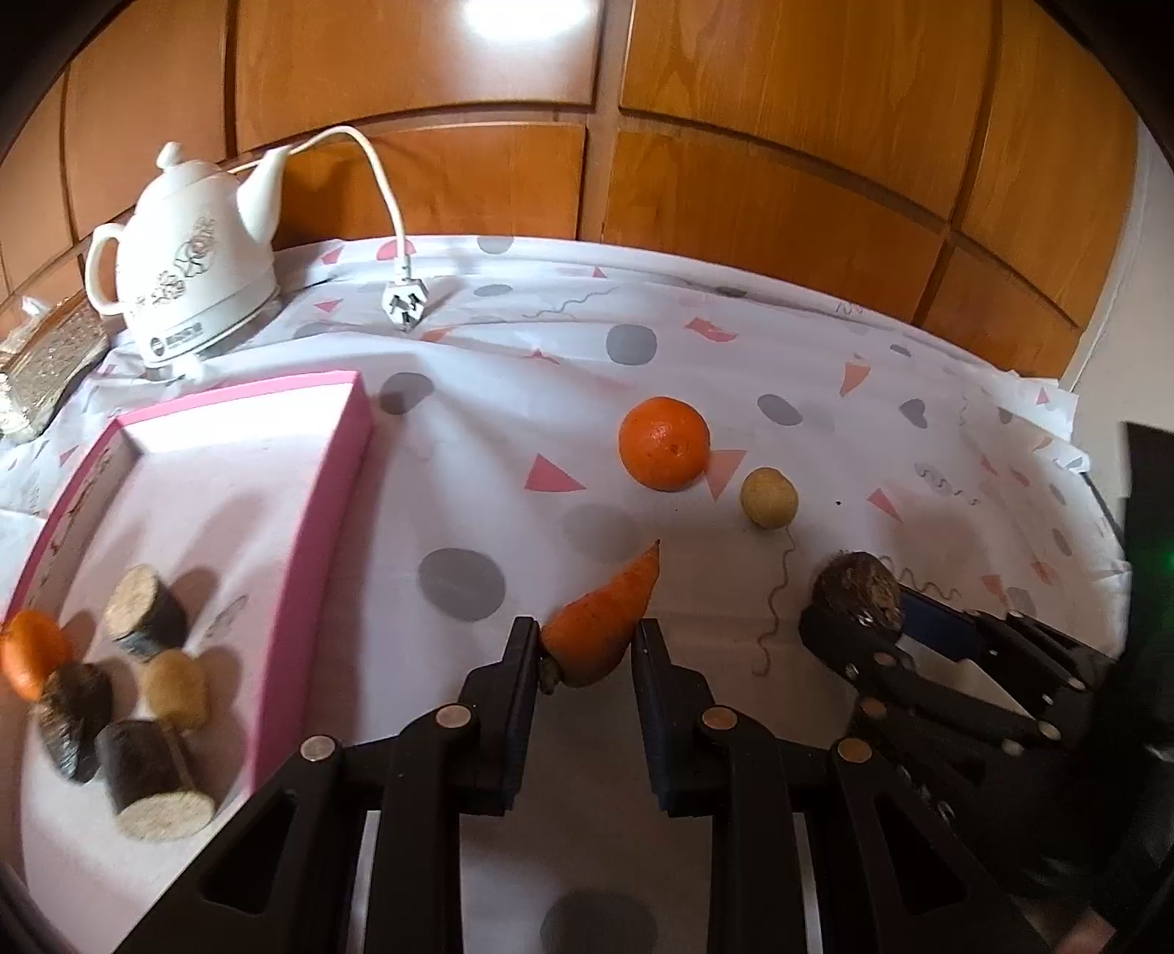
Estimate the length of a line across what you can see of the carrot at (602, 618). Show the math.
Real span ~ 1.9 cm
Endpoints: (585, 594), (625, 651)
Span in the image = sqrt((625 - 585)**2 + (651 - 594)**2) = 70 px
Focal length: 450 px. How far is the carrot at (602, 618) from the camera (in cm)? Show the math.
Depth = focal length * real span / span in the image = 450 * 1.9 / 70 = 12.2 cm
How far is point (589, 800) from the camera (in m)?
0.11
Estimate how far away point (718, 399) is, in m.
0.25
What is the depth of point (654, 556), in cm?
14.4
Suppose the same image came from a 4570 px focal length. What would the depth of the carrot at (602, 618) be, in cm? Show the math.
Depth = focal length * real span / span in the image = 4570 * 1.9 / 70 = 124.0 cm
